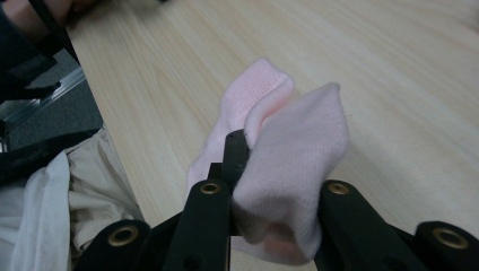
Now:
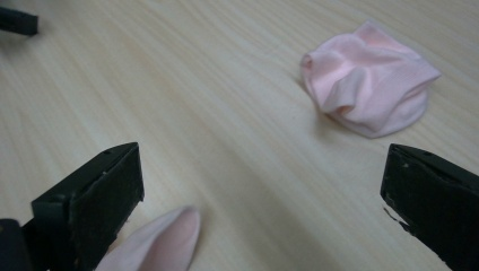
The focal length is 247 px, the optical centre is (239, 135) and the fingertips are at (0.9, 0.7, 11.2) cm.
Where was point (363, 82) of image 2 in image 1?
out of view
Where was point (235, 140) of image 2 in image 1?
[394, 92]
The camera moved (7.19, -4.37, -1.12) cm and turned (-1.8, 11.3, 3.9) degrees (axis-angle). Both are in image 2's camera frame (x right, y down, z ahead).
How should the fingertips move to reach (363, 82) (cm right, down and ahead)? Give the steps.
Match in image 1: out of view, so can't triangulate
Depth: about 17.8 cm
Right of the camera = (x - centre x) * depth / focal length = (363 - 239) * 17.8 / 247 = 8.9 cm
Down from the camera = (y - centre y) * depth / focal length = (82 - 135) * 17.8 / 247 = -3.8 cm
Offset = (right, down, depth) - fingertips = (8.9, -3.8, 17.8) - (0.9, 0.7, 11.2) = (8.0, -4.5, 6.6) cm
Between the fingers? no
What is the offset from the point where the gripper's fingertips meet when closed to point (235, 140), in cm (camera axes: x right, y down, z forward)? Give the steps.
Match in image 1: (394, 92)
Lens distortion: small
Corrected for the turn = (394, 92) rotated by (1.8, -11.3, -3.9) degrees = (330, 80)
Shift in x = 330 - 235 = 95 px
Pixels from centre = 330 - 239 = 91 px
Depth = (focal length * move right - pixels from centre * move ahead) / shift = (247 * 7.19 - 91 * (-1.12)) / 95 = (1775.93 - (-101.92)) / 95 = 1877.85 / 95 = 19.8 cm
Right of the camera = (x - centre x) * depth / focal length = (235 - 239) * 19.8 / 247 = -0.3 cm
Down from the camera = (y - centre y) * depth / focal length = (140 - 135) * 19.8 / 247 = 0.4 cm
Offset = (right, down, depth) - fingertips = (-0.3, 0.4, 19.8) - (0.9, 0.7, 11.2) = (-1.2, -0.3, 8.6) cm
Between the fingers? no
